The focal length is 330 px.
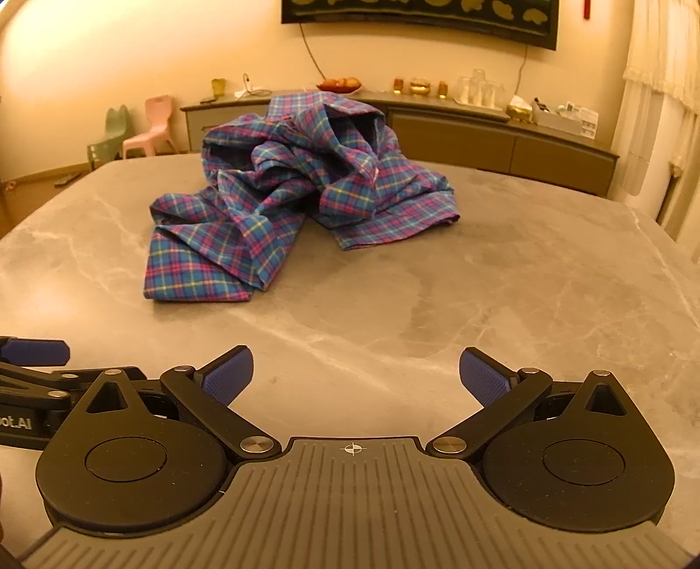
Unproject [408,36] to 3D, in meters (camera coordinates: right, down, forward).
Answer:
(0.271, -1.307, 1.310)

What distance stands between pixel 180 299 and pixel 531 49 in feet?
6.26

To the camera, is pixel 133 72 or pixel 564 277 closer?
pixel 564 277

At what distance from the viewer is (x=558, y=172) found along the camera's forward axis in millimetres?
1293

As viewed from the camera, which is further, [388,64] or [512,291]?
[388,64]

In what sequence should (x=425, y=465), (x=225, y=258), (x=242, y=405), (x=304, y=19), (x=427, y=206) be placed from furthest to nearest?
(x=304, y=19), (x=427, y=206), (x=225, y=258), (x=242, y=405), (x=425, y=465)

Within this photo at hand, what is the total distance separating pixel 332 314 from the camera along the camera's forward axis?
250 mm

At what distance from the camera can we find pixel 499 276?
0.29 m

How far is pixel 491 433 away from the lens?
0.06 m

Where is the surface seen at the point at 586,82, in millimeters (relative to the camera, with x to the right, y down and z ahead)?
(1273, -1140, 1194)

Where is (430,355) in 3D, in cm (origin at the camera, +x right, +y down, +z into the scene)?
(5.2, 4.7, 22.2)

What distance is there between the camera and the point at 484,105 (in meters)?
1.39

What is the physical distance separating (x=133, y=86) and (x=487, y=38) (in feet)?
7.76

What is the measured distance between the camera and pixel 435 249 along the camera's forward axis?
0.32 m

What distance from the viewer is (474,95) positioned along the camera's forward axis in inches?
54.02

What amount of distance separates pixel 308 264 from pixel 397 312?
0.319 feet

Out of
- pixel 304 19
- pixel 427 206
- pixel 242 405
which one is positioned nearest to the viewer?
pixel 242 405

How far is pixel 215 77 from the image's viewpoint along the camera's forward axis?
1.58m

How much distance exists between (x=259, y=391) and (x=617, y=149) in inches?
74.99

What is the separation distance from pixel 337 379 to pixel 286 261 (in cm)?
13.9

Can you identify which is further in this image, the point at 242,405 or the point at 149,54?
the point at 149,54

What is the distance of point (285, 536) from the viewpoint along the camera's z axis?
0.131 feet
